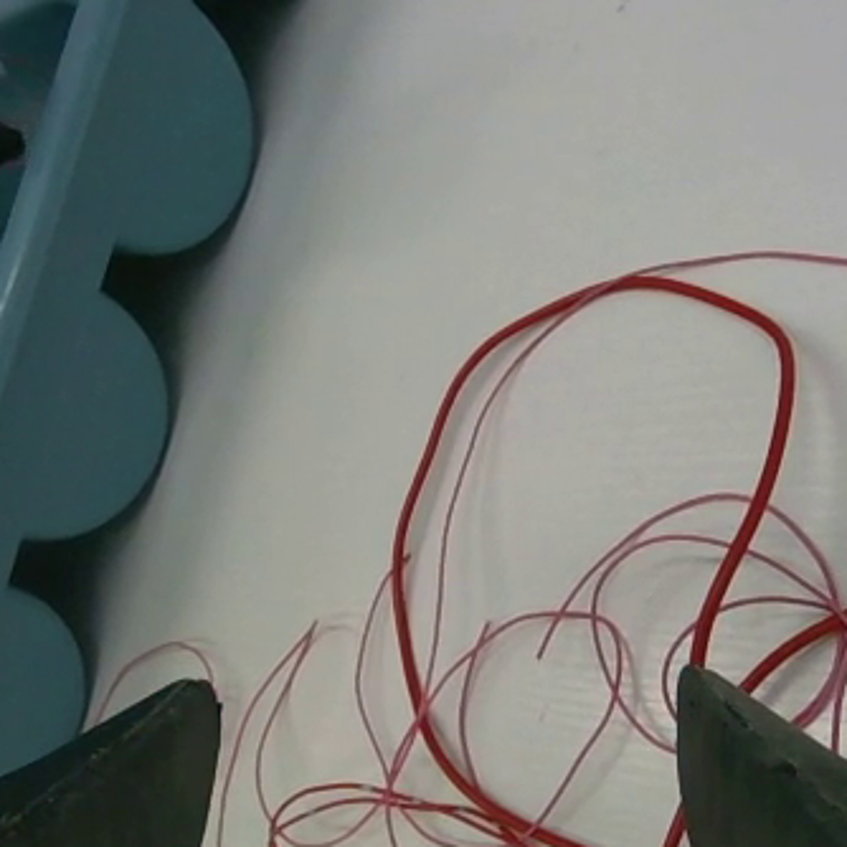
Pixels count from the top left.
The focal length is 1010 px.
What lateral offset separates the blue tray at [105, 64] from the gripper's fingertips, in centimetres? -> Looks like 12.1 centimetres left.
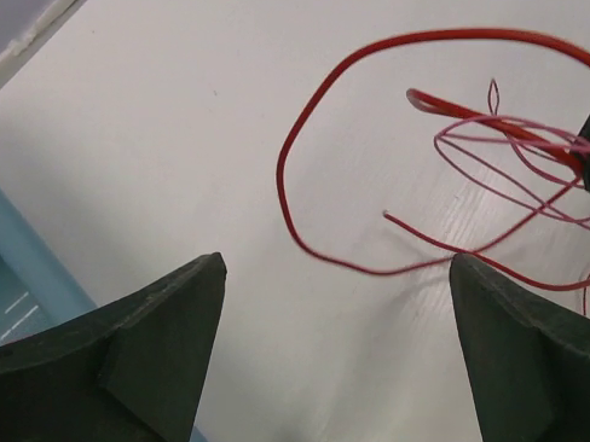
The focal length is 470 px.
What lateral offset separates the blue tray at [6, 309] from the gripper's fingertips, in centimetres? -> Looks like 23.5 centimetres left.
